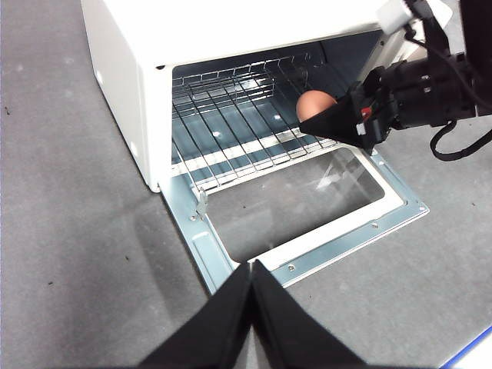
<question>What's the actual width across the egg near 313,101?</question>
<answer>Somewhere near 4.3 cm.</answer>
